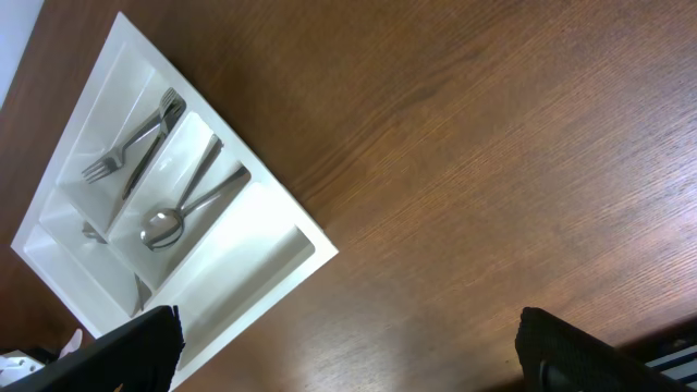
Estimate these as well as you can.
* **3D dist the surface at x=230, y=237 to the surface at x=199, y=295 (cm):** 12.3
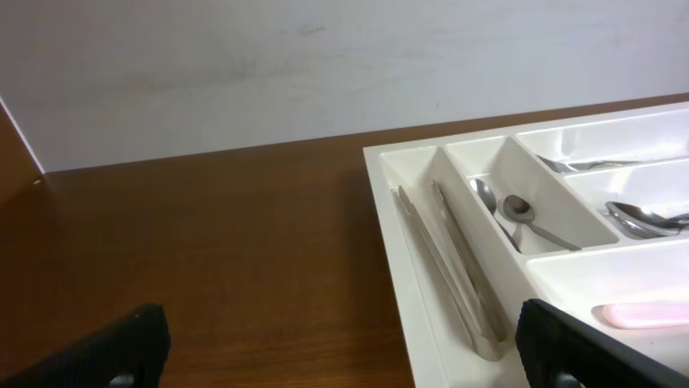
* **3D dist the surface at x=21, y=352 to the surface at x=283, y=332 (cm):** 23.2
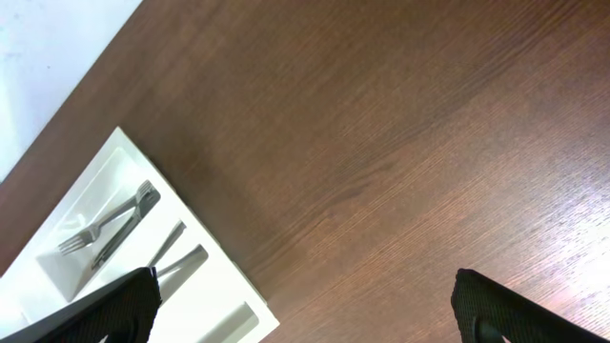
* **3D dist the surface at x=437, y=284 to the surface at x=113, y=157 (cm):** 45.3
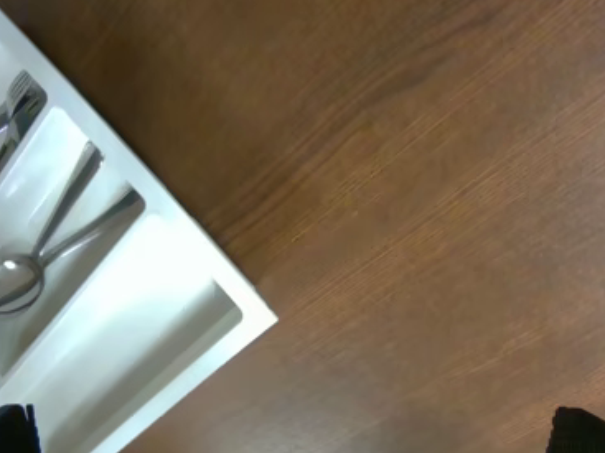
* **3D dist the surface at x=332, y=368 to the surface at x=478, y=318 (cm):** 11.8
